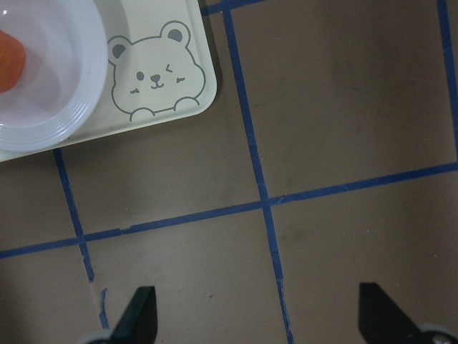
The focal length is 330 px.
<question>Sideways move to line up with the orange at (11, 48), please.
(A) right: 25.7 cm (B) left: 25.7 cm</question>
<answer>B</answer>
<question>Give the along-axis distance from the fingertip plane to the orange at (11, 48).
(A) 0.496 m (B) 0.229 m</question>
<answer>B</answer>
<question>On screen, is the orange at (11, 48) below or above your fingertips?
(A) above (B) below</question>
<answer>A</answer>
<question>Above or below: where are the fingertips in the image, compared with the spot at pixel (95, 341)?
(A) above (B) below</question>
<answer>A</answer>
